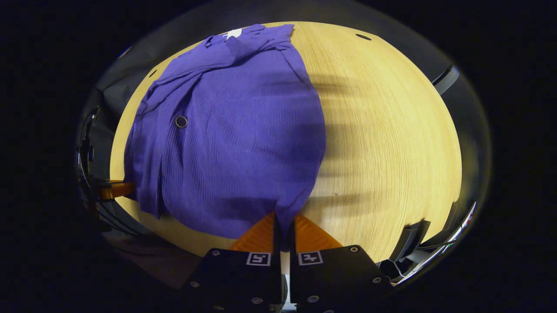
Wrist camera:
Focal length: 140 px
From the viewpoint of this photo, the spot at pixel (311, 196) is 13.5 cm away.
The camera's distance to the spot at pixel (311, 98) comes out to 14.4 cm.
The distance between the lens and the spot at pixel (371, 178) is 12.8 cm.
